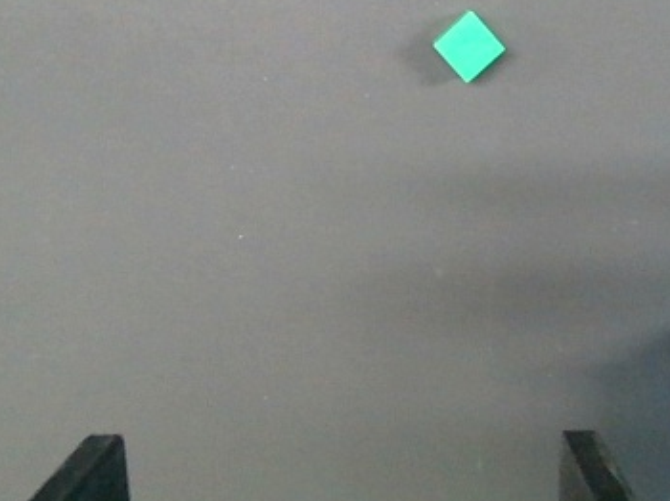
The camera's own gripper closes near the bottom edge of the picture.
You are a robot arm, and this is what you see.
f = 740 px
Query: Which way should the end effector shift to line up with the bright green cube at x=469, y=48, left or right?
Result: Right.
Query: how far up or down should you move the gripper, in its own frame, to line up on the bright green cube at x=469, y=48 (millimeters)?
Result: Shift 139 mm up.
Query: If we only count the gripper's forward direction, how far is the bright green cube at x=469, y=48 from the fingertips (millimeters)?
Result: That'd be 383 mm.
